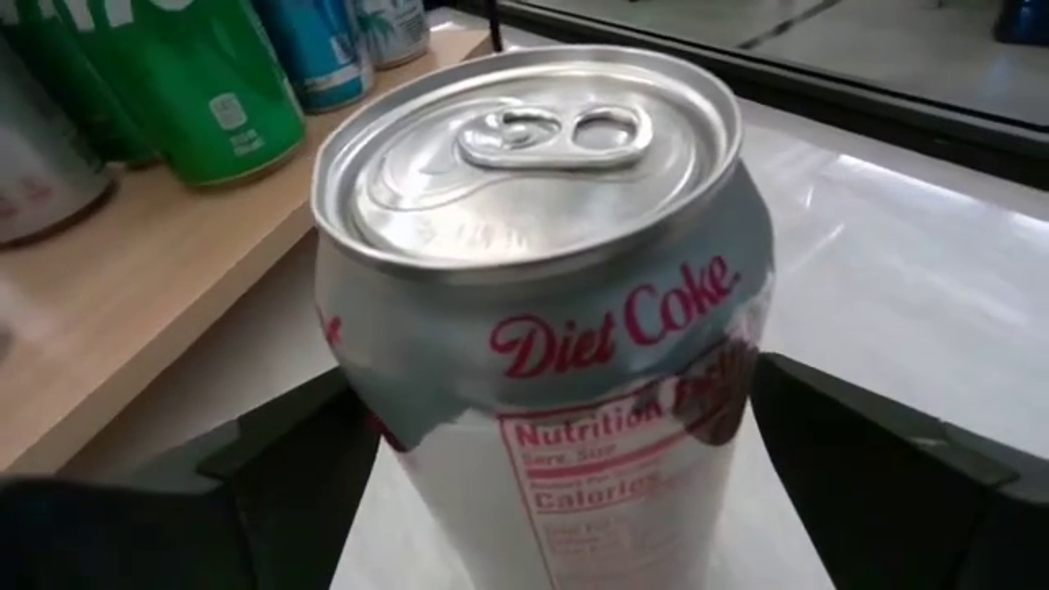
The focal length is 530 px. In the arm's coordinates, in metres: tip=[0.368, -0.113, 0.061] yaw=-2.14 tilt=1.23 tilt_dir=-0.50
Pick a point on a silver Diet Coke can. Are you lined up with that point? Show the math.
Silver Diet Coke can: pixel (541, 312)
Where the gripper would land if it went straight down: (574, 385)
Gap right in the picture ≈ 0.000 m
Gap up in the picture ≈ -0.025 m (as if seen from straight overhead; perspective puts the point's pixel above the landing spot)
Picture right, in the arm's axes = (cos(yaw), sin(yaw)) = (cos(-2.14), sin(-2.14)) = (-0.539, -0.842)
Picture up, in the arm's axes = (-sin(yaw), cos(yaw)) = (0.842, -0.539)
Move = gap right · picture right + gap up · picture up = 0.000 · (-0.539, -0.842) + (-0.025) · (0.842, -0.539) = (-0.021, 0.013) m
New position = tip + move = (0.368, -0.113) + (-0.021, 0.013) = (0.347, -0.100) m
Distance to move = √((-0.021)² + 0.013²) = 0.025 m
Lined up (within 0.02 m)? 0.025 ≥ 0.02, so no
